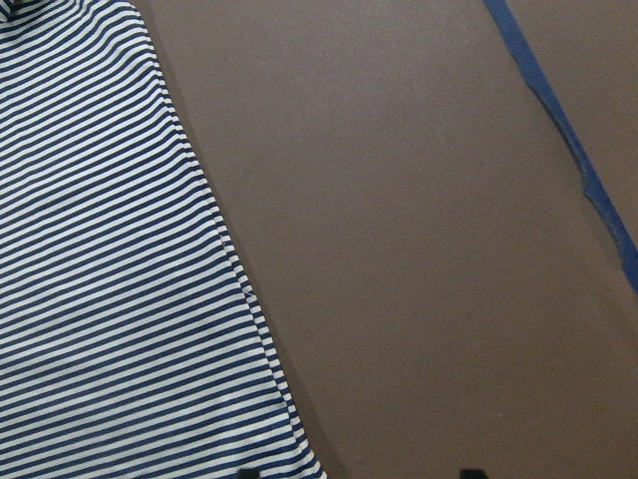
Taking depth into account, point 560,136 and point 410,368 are 143 mm apart.
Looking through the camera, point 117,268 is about 283 mm away.
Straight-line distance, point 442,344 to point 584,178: 111 mm.
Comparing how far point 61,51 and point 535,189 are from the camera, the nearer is point 535,189.
